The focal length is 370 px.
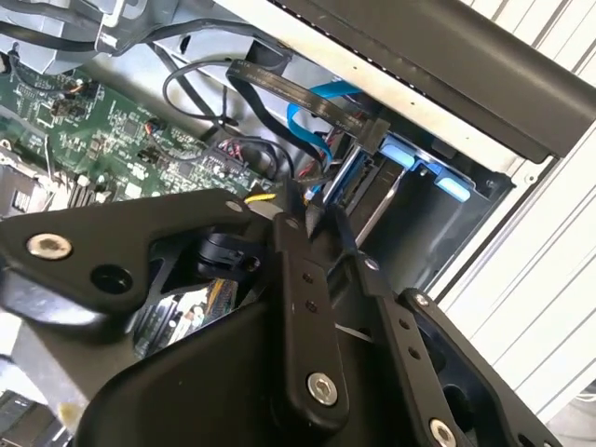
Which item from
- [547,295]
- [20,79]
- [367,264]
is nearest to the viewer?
[367,264]

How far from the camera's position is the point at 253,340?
0.077 metres

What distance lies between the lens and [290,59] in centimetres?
21.2

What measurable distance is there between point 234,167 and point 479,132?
0.213 m

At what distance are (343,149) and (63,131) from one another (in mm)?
270

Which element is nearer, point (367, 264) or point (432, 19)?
point (367, 264)

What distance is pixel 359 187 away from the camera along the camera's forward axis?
18.8cm

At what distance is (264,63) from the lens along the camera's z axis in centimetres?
21.6

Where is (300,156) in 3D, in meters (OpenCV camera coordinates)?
(0.002, -0.058, 0.324)

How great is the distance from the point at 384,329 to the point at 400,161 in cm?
10.3

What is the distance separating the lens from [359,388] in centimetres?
7.6

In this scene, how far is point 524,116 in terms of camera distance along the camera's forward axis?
0.495 ft

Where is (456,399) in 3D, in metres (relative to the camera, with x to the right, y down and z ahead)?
(0.040, 0.045, 0.092)

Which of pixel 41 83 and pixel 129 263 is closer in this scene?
pixel 129 263

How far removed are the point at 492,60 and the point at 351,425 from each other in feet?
0.484

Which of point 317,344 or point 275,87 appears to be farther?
point 275,87

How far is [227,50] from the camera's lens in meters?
0.221

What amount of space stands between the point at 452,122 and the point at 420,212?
106mm

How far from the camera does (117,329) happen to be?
2.62 inches

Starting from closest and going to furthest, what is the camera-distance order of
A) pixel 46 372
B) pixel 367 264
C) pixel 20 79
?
pixel 46 372 < pixel 367 264 < pixel 20 79

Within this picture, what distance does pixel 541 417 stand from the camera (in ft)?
1.323

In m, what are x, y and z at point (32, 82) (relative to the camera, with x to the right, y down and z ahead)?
(-0.235, -0.124, 0.323)

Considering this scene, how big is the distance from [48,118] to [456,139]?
0.347 m
